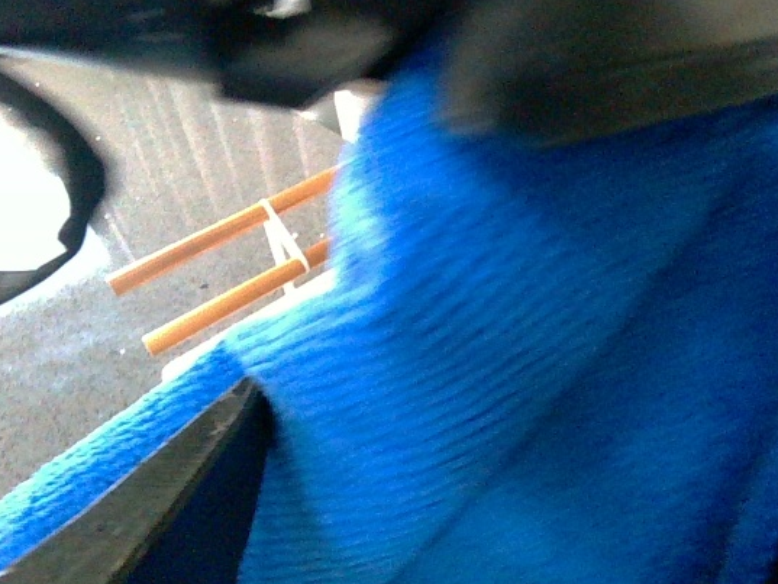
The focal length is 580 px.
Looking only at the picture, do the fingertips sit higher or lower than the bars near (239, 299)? Lower
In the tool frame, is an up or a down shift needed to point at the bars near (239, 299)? Down
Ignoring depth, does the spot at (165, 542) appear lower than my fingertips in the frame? Yes
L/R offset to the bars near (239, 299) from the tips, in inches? Left by 5.0 in
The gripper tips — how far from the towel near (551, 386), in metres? 0.026 m
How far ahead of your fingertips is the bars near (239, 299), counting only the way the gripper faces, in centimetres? 26.6 cm
